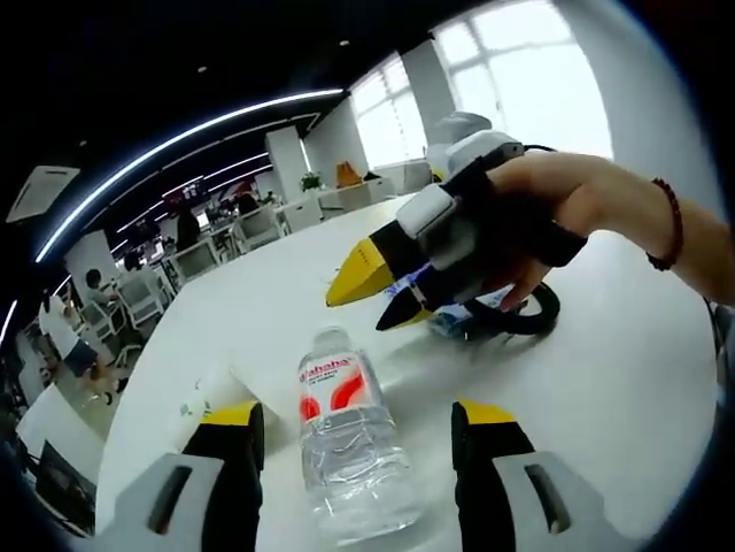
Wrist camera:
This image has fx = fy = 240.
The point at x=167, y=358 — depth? Around 12.9 in.
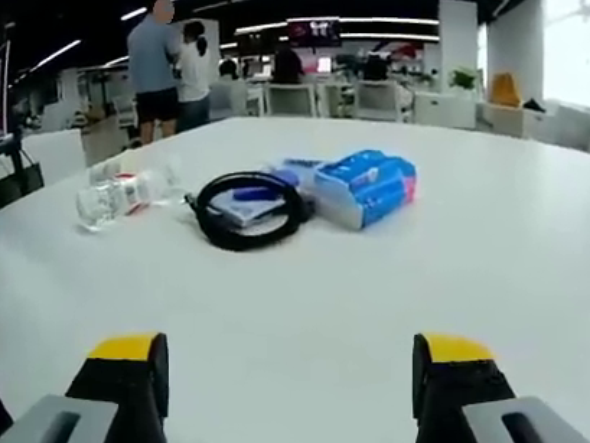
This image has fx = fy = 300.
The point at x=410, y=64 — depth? Around 187.3 in.
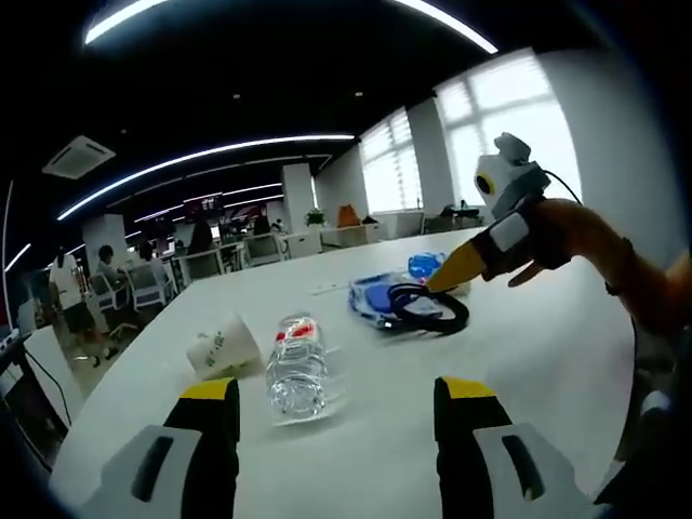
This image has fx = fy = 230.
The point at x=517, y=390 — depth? Around 5.9 in.
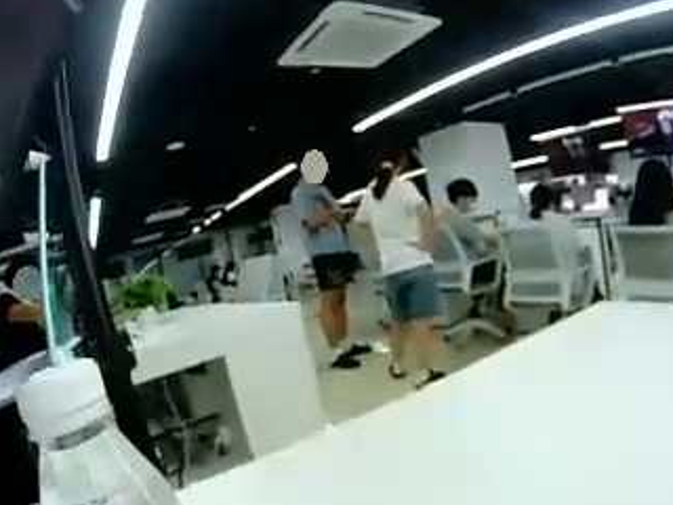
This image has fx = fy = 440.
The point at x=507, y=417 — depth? Around 15.8 in.
